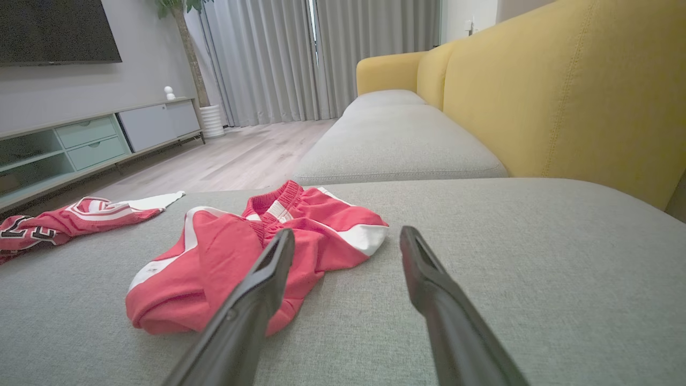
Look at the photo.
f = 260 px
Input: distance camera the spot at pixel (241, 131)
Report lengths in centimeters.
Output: About 351cm.
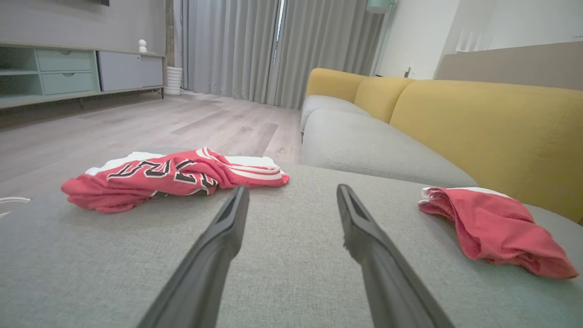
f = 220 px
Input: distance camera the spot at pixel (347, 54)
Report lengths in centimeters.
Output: About 343cm.
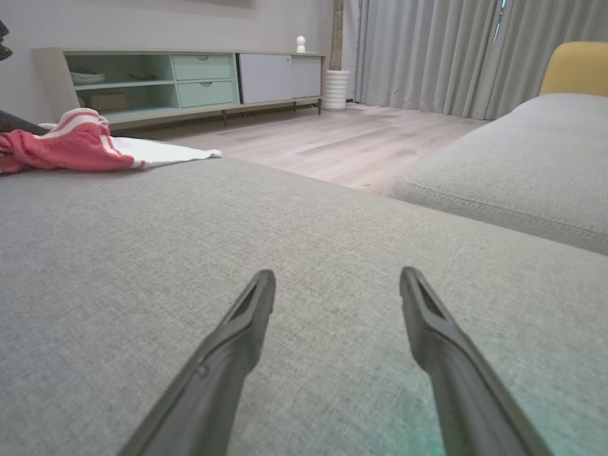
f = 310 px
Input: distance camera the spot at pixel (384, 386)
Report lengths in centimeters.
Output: About 10cm.
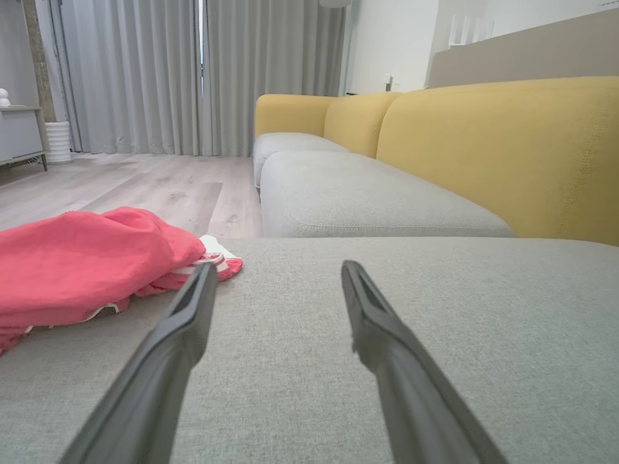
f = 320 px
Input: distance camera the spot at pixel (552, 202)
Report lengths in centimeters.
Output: About 76cm.
